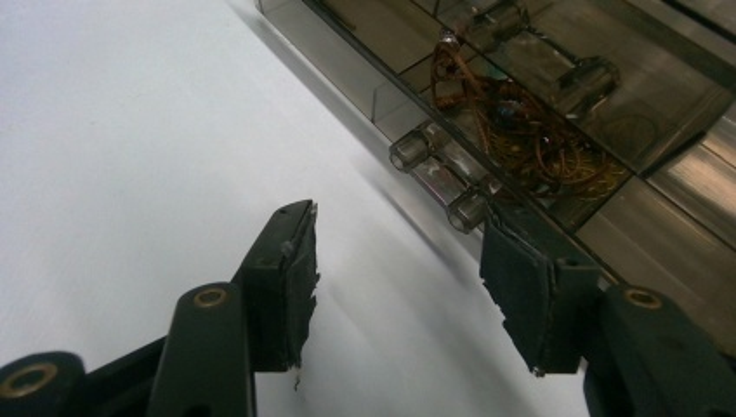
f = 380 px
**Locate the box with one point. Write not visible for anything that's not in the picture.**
<554, 112>

